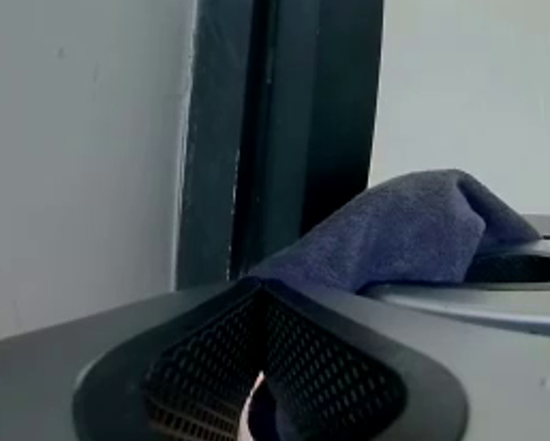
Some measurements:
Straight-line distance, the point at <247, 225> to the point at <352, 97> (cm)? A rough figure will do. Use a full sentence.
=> The segment joining the point at <247, 225> and the point at <352, 97> has a length of 9 centimetres.
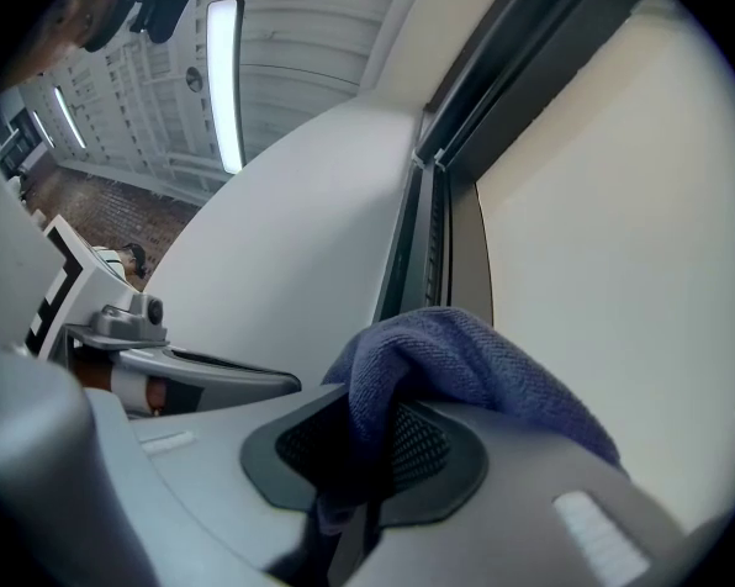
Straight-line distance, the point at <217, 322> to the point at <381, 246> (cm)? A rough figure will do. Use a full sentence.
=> The segment joining the point at <217, 322> and the point at <381, 246> has a length of 23 centimetres.
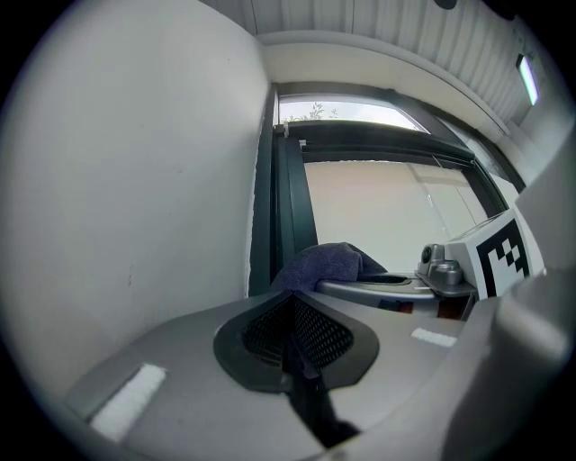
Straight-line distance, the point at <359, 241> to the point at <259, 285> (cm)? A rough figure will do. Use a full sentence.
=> The segment joining the point at <359, 241> and the point at <259, 285> has a length of 22 centimetres.
